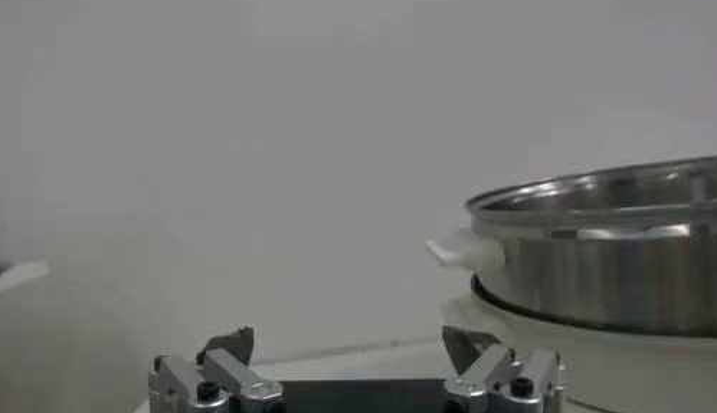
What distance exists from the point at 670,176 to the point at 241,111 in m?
0.514

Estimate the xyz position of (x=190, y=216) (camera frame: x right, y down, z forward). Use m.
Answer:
(-0.246, 0.015, 0.676)

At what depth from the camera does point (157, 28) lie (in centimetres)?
65.3

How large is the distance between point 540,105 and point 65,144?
2.219ft

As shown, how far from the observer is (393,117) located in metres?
0.661

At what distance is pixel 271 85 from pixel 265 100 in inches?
0.84

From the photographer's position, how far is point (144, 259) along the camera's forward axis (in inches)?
26.86

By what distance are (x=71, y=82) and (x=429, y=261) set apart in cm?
57.7

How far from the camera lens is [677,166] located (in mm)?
484

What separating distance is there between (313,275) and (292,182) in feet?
0.453

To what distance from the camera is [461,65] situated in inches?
25.75

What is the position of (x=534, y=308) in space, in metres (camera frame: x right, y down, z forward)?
(0.118, 0.069, 0.323)

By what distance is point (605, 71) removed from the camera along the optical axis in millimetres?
653

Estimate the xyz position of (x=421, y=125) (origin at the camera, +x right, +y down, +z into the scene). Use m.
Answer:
(0.084, -0.110, 0.661)

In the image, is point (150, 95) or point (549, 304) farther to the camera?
point (150, 95)

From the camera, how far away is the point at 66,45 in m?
0.656

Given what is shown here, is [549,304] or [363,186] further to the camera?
[363,186]

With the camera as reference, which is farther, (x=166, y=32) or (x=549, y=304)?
(x=166, y=32)

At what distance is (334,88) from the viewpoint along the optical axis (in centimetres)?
65.8

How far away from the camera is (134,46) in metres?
0.655

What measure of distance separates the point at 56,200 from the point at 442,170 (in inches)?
22.38
